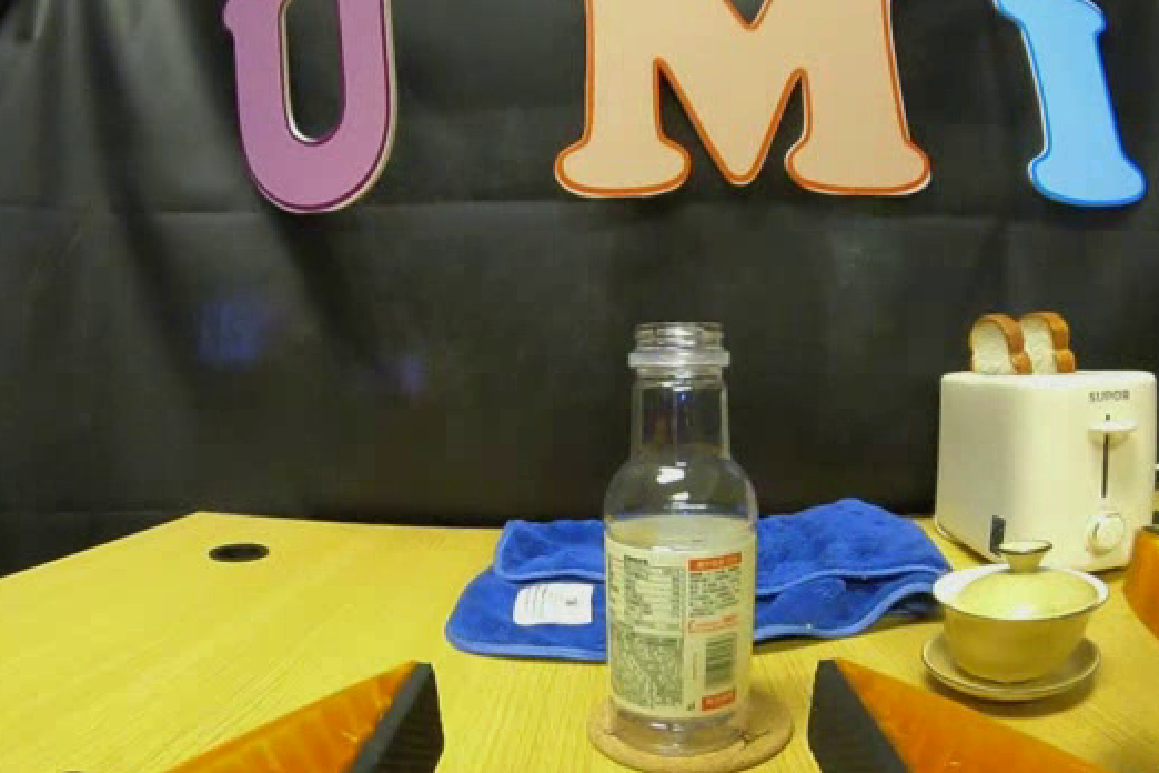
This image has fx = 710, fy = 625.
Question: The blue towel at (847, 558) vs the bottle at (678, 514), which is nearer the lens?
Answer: the bottle

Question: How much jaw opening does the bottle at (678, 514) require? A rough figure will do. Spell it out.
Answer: fifty-nine millimetres

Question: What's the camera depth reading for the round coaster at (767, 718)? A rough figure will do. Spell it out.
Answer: three hundred three millimetres

